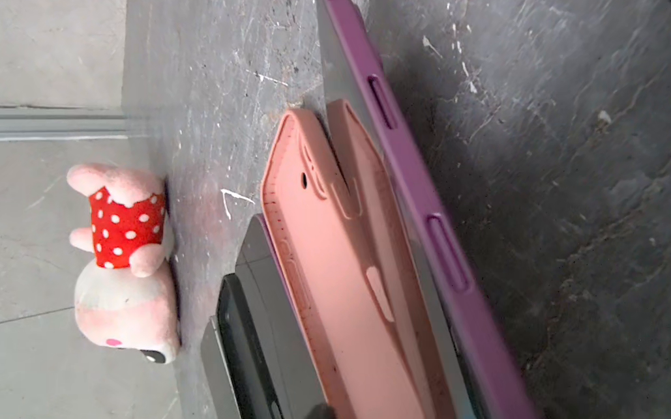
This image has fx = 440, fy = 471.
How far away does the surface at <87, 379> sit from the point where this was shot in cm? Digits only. 68.5
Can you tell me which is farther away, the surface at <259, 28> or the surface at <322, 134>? surface at <259, 28>
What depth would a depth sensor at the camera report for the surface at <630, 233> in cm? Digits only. 9.0
